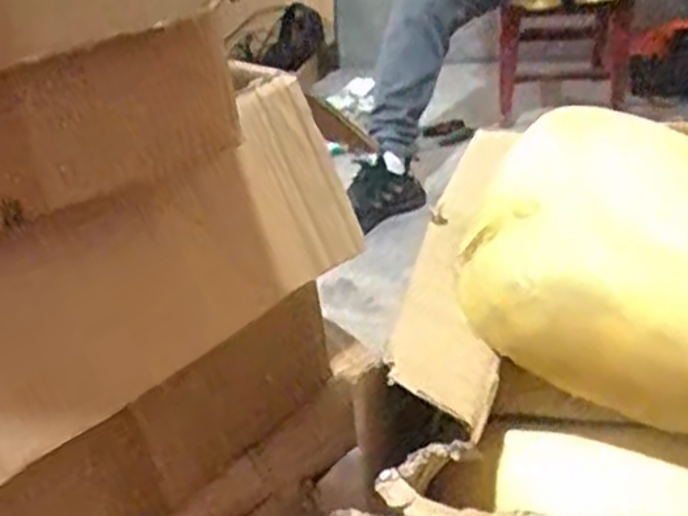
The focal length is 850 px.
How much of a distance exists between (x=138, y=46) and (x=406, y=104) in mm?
1268

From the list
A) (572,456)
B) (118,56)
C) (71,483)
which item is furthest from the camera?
(572,456)

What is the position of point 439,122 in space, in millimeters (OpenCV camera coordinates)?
(226, -321, 2008)

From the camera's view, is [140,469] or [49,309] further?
[140,469]

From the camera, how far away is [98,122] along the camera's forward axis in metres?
0.50

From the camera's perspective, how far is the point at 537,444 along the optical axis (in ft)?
2.31

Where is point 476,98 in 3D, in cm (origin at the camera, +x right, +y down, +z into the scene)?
(31.8, -38.2, 203.8)

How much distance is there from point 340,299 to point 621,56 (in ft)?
3.08

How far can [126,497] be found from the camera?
666 millimetres

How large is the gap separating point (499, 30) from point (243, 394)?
1420 millimetres

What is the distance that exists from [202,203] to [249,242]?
1.97 inches

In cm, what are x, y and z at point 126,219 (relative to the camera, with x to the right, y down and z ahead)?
(-14.5, -2.6, 56.9)

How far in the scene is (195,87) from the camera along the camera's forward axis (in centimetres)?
53.1

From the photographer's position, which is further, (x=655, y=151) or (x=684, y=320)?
(x=655, y=151)

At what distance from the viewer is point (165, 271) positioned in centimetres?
61.0

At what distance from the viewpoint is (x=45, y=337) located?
0.58m

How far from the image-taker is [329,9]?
2.40 m

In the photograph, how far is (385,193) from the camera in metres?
1.66

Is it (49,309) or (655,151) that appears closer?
(49,309)

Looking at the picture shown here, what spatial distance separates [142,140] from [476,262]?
0.32 meters

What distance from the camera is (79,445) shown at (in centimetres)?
62.0

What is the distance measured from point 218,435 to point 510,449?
0.791ft

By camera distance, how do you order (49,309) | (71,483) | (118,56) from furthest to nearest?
(71,483) → (49,309) → (118,56)
